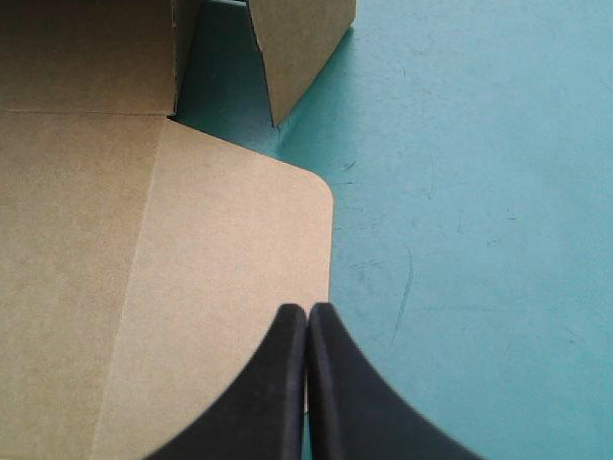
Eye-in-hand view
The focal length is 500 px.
What's the range from the camera to the spot at pixel [241, 203]? Report lengths in meters. Roughly is fine. Number only.
Answer: 0.27
Between the teal-green cover near [482, 242] and the spot at pixel [598, 282], how far is it? Report lengths in meters. Roughly is fine. Number only.
Answer: 0.06
If I'm looking through this camera, how far away is the teal-green cover near [482, 242]? Report lengths in meters. Roughly is fine. Number only.
Answer: 0.26
